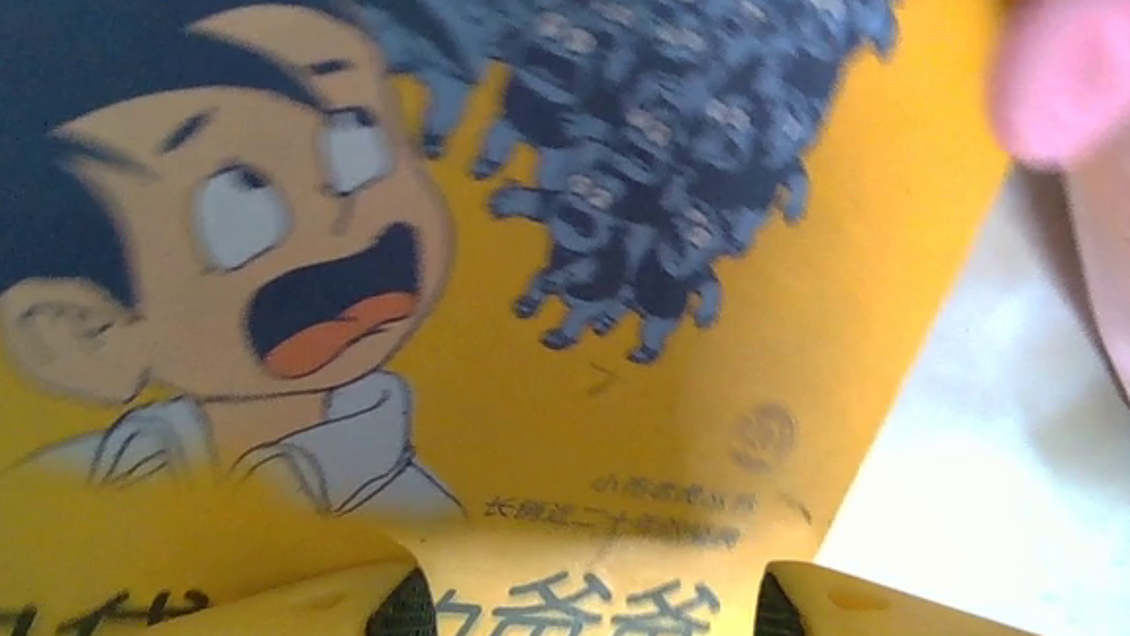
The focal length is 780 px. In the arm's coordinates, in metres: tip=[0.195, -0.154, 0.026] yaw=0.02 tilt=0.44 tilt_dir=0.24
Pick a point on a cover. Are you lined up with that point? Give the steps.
Cover: at (615, 389)
Where the gripper would land: (565, 564)
Error right in the image ≈ 0.007 m
Error up in the image ≈ 0.024 m
Image right, in the arm's axes = (cos(yaw), sin(yaw)) = (cos(0.02), sin(0.02)) = (1.000, 0.020)
Image up, in the arm's axes = (-sin(yaw), cos(yaw)) = (-0.020, 1.000)
Move = error right · image right + error up · image up = 0.007 · (1.000, 0.020) + 0.024 · (-0.020, 1.000) = (0.007, 0.024) m
Target = tip + move = (0.195, -0.154) + (0.007, 0.024) = (0.202, -0.130) m
Distance to move = √(0.007² + 0.024²) = 0.025 m
Lined up (within 0.02 m)? 0.025 ≥ 0.02, so no
